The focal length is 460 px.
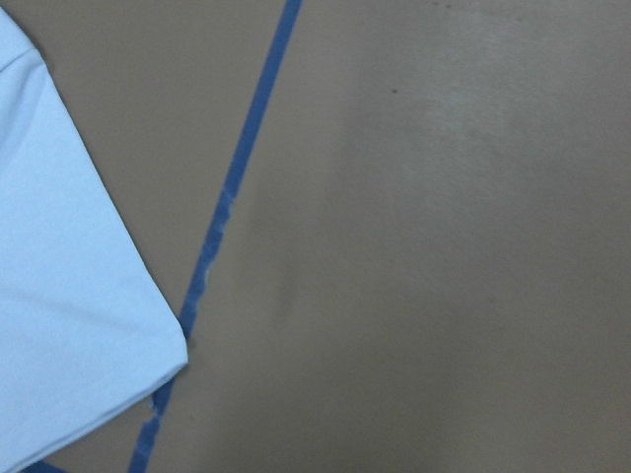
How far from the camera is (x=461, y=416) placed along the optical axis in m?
0.237

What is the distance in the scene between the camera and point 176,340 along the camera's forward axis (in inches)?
10.21

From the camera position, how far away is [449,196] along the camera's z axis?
10.00 inches

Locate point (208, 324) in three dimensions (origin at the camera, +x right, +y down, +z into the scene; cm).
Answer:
(-6.2, 5.1, 26.1)

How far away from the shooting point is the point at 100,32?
0.986ft

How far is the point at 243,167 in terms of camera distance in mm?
273

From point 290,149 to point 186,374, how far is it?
0.470ft

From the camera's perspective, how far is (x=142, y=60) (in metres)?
0.293

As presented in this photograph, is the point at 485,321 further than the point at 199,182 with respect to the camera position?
No

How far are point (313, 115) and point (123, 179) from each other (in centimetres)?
12.3

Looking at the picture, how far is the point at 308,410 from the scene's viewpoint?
0.812ft

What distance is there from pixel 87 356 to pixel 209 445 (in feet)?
0.293

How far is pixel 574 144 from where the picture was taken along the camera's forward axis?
24.9 cm

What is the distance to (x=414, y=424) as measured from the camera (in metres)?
0.240

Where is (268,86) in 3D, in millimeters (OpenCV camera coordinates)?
(-29, -91, 279)

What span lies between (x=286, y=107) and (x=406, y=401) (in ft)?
0.594

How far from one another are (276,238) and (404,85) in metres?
0.117

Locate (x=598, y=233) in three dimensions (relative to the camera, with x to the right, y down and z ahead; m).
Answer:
(0.149, -0.001, 0.241)

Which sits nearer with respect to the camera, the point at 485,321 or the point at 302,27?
the point at 485,321

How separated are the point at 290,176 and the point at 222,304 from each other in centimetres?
8.4
